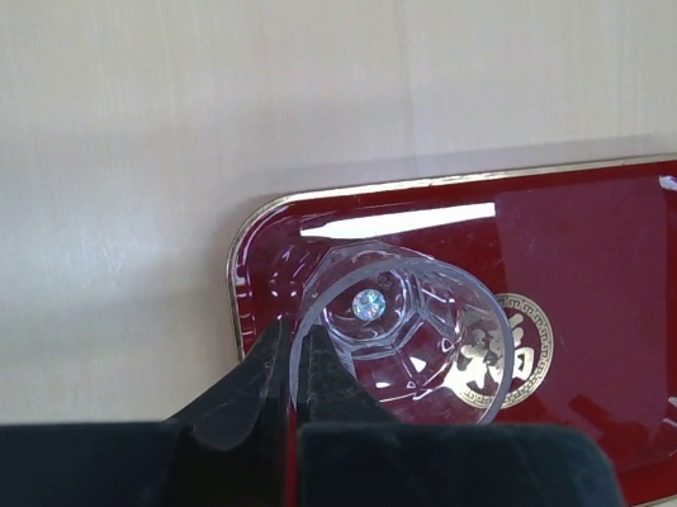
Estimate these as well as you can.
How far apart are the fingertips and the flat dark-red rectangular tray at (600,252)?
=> The fingertips are 16.6 centimetres from the flat dark-red rectangular tray at (600,252).
